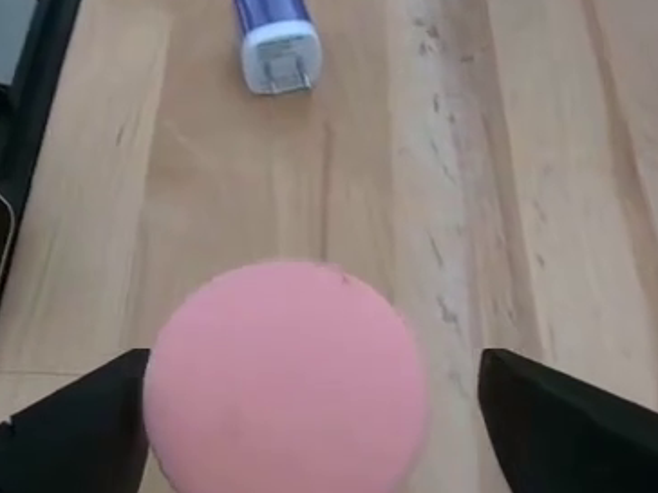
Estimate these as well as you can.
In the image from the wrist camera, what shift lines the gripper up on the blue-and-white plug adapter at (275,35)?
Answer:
0.4 cm left, 6.2 cm up
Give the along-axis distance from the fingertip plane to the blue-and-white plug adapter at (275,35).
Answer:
14.2 cm
